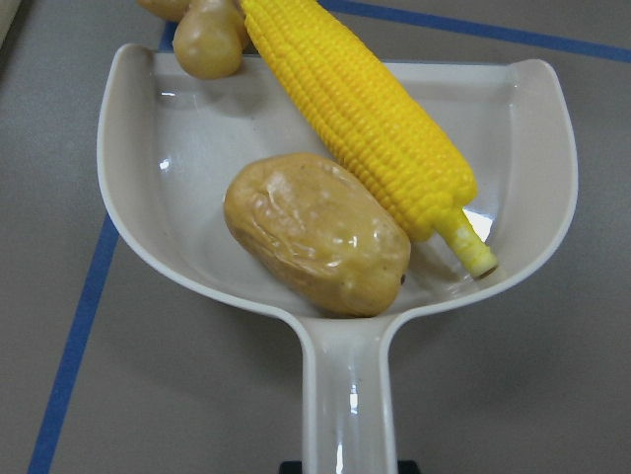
Please identify which of pixel (232, 383) and pixel (389, 64) is nearest the camera.
Answer: Pixel (232, 383)
In this picture, how far from the camera is pixel (79, 278)? No need to be exact.
Answer: 9 in
What is the depth value of pixel (176, 132)? No need to be exact.
Answer: 10 in
What is the distance between the camera and pixel (521, 392)? No need to be exact.
Answer: 9 in
Work out how far pixel (482, 177) is from the camera's viewpoint. No need to be exact.
Answer: 10 in
Please tell me the depth of pixel (442, 283) as seen from the camera. No need to be exact.
Answer: 9 in
Give the 3D distance separating pixel (482, 177) and pixel (232, 383). No need to be exact.
Answer: 7 in
I'm wondering how far pixel (442, 283) is from pixel (176, 132). No need to be exact.
Answer: 6 in
